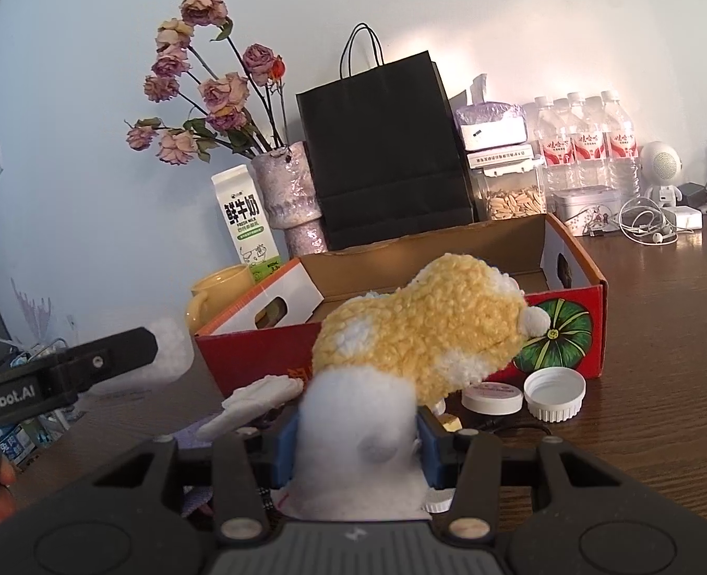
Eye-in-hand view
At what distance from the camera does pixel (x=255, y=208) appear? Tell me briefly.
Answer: Roughly 682 millimeters from the viewpoint.
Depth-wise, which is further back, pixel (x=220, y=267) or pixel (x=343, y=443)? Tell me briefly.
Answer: Pixel (x=220, y=267) is more distant.
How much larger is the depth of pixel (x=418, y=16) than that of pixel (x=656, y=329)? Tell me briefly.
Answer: Estimated 337 millimeters.
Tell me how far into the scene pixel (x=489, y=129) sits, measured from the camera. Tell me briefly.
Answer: I'd say 516 millimeters.
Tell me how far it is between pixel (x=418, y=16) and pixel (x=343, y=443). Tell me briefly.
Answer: My estimate is 741 millimeters.
